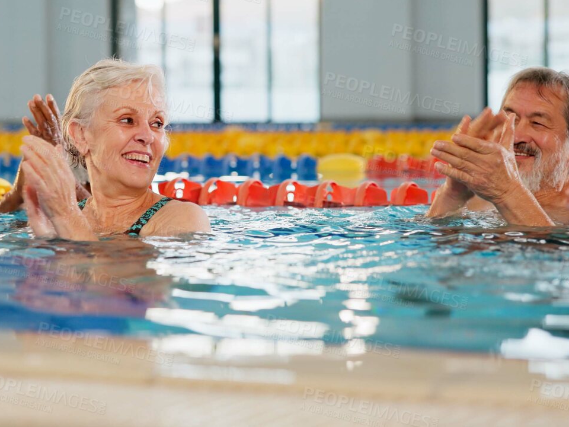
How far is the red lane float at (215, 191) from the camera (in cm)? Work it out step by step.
Opposite edges: (200, 191), (237, 191)
Physical span ≈ 21.3 cm
Span in the image = 237 − 200 = 37 px
Focal length ≈ 990 px
Depth = focal length × physical span / span in the image = 990 × 21.3 / 37 = 569.9 cm
